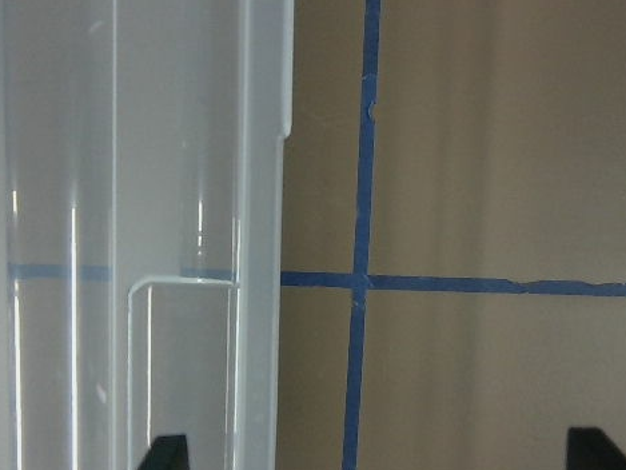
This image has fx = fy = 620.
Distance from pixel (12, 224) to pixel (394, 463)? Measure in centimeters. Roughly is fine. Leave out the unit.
30

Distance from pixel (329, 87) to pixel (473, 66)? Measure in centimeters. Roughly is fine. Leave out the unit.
10

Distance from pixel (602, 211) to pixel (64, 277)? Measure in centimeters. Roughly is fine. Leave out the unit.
36

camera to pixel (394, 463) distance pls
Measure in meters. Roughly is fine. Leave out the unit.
0.43

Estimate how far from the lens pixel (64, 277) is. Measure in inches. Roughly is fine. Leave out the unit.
16

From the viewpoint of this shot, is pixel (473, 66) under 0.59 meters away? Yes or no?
Yes.

